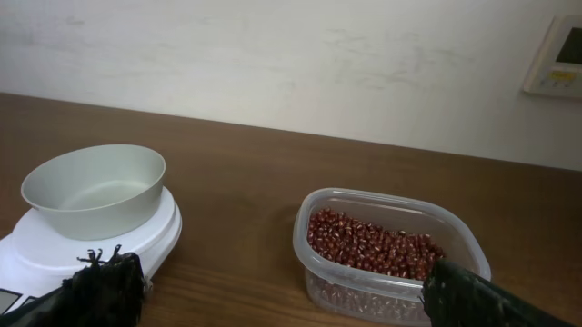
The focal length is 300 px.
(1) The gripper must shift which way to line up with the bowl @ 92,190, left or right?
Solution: left
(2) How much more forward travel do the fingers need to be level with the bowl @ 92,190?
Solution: about 21.1 cm
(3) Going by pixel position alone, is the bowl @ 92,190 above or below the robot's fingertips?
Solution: above
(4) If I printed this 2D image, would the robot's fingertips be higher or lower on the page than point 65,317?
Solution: higher
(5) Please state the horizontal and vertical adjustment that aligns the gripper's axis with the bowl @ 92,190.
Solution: 22.0 cm to the left; 9.2 cm down
